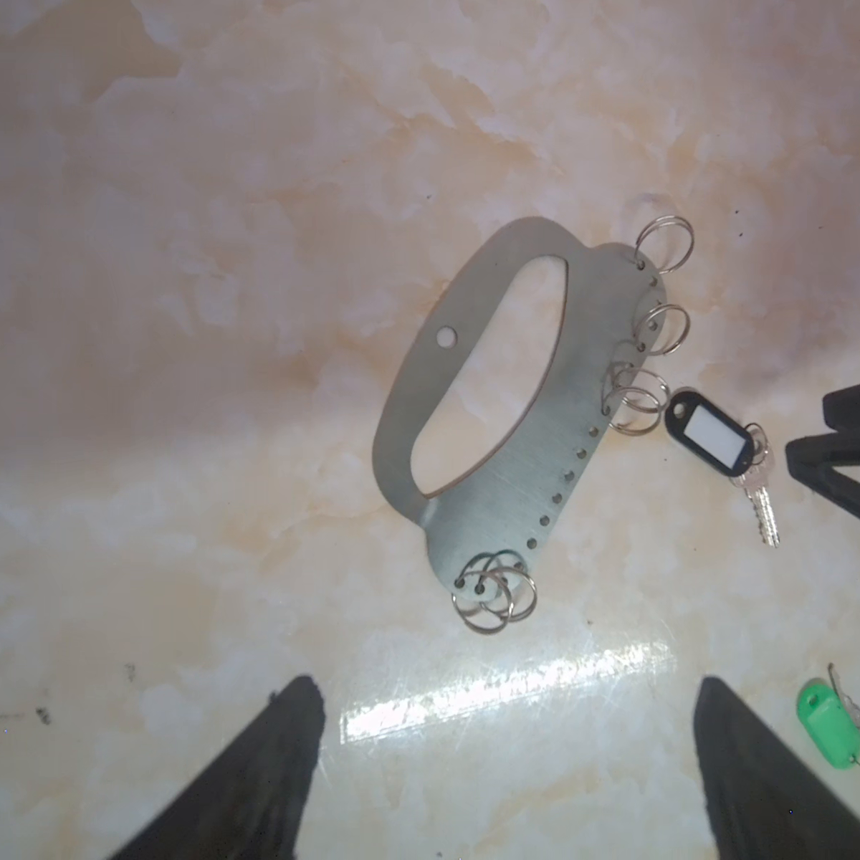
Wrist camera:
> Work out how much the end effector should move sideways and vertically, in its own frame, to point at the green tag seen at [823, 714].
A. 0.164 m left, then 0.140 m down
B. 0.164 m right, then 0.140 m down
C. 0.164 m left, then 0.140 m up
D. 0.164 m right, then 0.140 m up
B
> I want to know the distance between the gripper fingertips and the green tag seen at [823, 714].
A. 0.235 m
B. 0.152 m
A
